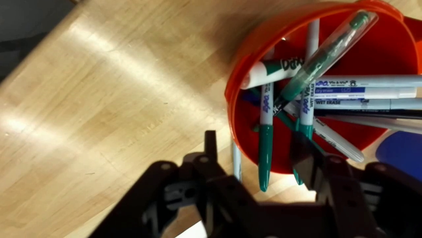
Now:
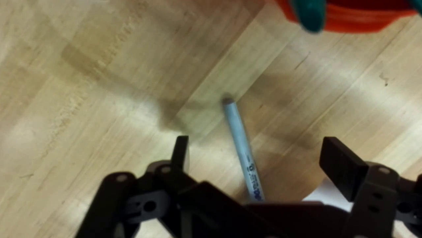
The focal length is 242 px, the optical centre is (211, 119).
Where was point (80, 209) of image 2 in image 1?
[116, 192]
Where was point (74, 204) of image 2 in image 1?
[113, 190]
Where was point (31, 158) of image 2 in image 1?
[93, 166]
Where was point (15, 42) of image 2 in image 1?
[100, 109]
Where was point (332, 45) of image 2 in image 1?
hidden
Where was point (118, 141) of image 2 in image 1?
[150, 162]
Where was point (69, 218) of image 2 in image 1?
[108, 196]
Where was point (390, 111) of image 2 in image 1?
hidden
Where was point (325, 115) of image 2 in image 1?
hidden
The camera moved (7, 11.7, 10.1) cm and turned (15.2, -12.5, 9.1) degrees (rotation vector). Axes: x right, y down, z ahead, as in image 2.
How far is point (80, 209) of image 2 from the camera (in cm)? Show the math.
In image 1: (116, 192)
Lens distortion: small
Without the rotation = (116, 192) rotated by (-15.2, 12.5, -9.1) degrees = (183, 275)
Shift in x = 183 − 80 = 103 px
Pixels from centre = 183 − 211 = -28 px
Depth = (focal length × move right − pixels from centre × move ahead) ÷ shift = (242 × 7 − (-28) × 10.1) ÷ 103 = (1694 − (-282.8)) ÷ 103 = 1976.8 ÷ 103 = 19.2 cm
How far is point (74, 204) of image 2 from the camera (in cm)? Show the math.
In image 1: (113, 190)
Lens distortion: small
Without the rotation = (113, 190) rotated by (-15.2, 12.5, -9.1) degrees = (180, 273)
Shift in x = 180 − 74 = 106 px
Pixels from centre = 180 − 211 = -31 px
Depth = (focal length × move right − pixels from centre × move ahead) ÷ shift = (242 × 7 − (-31) × 10.1) ÷ 106 = (1694 − (-313.1)) ÷ 106 = 2007.1 ÷ 106 = 18.9 cm
